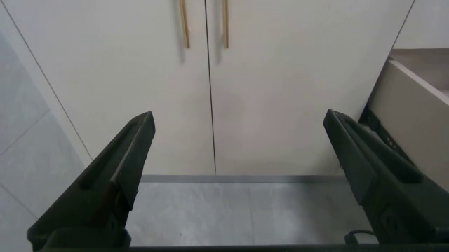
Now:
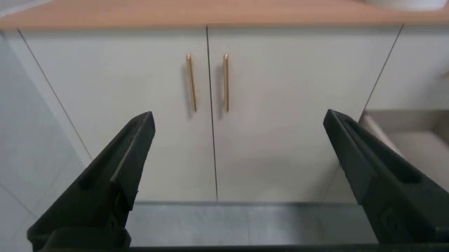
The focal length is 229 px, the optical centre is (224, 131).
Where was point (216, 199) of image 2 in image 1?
[214, 173]
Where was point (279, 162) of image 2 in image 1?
[287, 122]
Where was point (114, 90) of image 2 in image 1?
[90, 22]
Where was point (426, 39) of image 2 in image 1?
out of view
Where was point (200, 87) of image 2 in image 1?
[194, 18]
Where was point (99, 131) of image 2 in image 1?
[75, 80]
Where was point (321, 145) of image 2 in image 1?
[337, 101]
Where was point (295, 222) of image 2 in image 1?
[303, 200]
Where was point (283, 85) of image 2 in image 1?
[295, 14]
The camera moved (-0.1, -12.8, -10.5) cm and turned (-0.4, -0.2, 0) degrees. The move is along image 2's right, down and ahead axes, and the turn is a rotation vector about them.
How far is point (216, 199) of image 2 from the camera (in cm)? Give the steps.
Same point in image 1: (214, 173)
Lens distortion: small
Corrected for the turn = (214, 173) rotated by (0.4, 0.2, 0) degrees = (215, 171)
Disparity in y = 171 - 199 = -28 px
Pixels from centre = 171 - 131 = 40 px
Depth = (focal length · move down - pixels from centre · move ahead) / disparity = (229 · (-12.8) - 40 · (-10.5)) / (-28) = (-2931.2 - (-420)) / (-28) = -2511.2 / (-28) = 89.7 cm
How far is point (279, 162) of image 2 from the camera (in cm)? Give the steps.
Same point in image 1: (287, 122)
Lens distortion: small
Corrected for the turn = (287, 122) rotated by (0.4, 0.2, 0) degrees = (288, 120)
Disparity in y = 120 - 162 = -42 px
Pixels from centre = 120 - 131 = -11 px
Depth = (focal length · move down - pixels from centre · move ahead) / disparity = (229 · (-12.8) - (-11) · (-10.5)) / (-42) = (-2931.2 - 115.5) / (-42) = -3046.7 / (-42) = 72.5 cm
